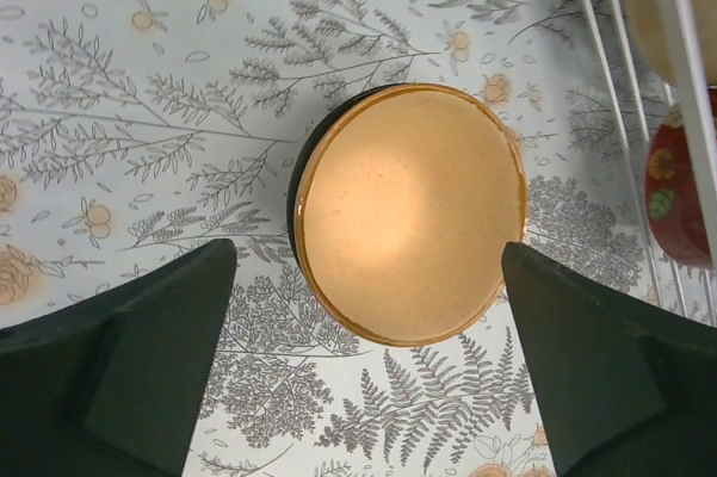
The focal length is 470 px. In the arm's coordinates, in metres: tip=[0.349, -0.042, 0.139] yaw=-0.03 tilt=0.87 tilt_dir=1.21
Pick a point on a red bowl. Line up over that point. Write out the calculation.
Red bowl: pixel (672, 199)
Going straight down, the gripper lands at: (330, 231)
Offset right in the image: about 0.202 m
Offset up in the image: about 0.008 m
Image right, in the arm's axes = (cos(yaw), sin(yaw)) = (cos(-0.03), sin(-0.03)) = (1.000, -0.030)
Image up, in the arm's axes = (-sin(yaw), cos(yaw)) = (0.030, 1.000)
Move = offset right * image right + offset up * image up = 0.202 * (1.000, -0.030) + 0.008 * (0.030, 1.000) = (0.202, 0.002) m
New position = tip + move = (0.349, -0.042) + (0.202, 0.002) = (0.551, -0.040) m
Length of the move = sqrt(0.202^2 + 0.002^2) = 0.202 m
Lined up before moving (within 0.02 m)? 0.202 >= 0.02, so no
